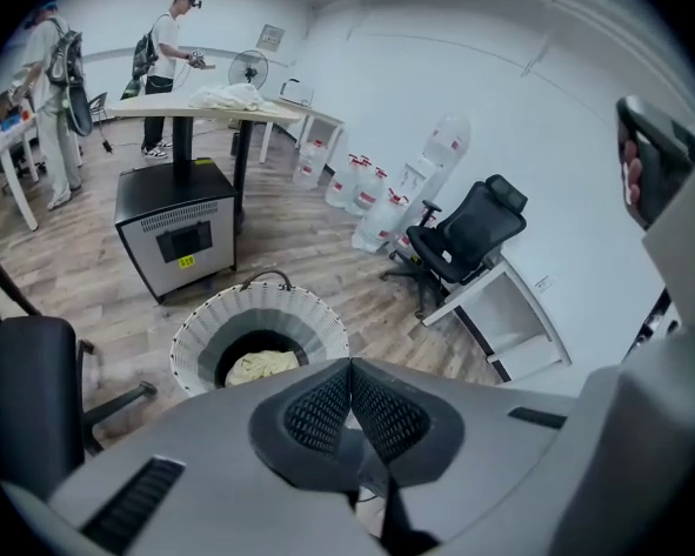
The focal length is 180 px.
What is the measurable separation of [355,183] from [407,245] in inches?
36.33

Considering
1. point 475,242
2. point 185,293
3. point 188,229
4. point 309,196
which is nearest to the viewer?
point 188,229

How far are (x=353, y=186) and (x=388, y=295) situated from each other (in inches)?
50.99

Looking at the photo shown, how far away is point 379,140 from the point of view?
6.315 feet

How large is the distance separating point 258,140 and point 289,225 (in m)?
2.593

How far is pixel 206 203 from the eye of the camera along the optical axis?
525mm

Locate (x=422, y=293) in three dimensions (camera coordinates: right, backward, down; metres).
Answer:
(0.633, -1.426, 0.132)

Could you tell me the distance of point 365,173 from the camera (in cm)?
180.9

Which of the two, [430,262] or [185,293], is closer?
[185,293]

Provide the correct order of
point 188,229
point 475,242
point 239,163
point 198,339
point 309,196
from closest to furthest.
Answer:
point 198,339 → point 188,229 → point 239,163 → point 475,242 → point 309,196

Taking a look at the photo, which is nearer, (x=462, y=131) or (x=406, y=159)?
(x=462, y=131)

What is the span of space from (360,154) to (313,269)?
196.5 cm

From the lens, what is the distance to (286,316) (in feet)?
2.155

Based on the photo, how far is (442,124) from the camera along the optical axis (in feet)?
3.705

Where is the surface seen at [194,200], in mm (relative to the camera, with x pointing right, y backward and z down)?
(-546, -483, -271)

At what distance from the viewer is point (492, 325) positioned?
4.388 feet

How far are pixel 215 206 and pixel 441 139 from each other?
1753 mm

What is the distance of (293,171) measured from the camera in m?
2.193

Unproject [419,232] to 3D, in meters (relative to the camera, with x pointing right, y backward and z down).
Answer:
(0.542, -1.258, -0.345)

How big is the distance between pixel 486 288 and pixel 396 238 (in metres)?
0.956

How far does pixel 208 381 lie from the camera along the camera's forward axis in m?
0.416

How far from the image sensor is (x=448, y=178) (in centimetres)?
147.9

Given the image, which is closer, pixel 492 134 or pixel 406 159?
pixel 492 134
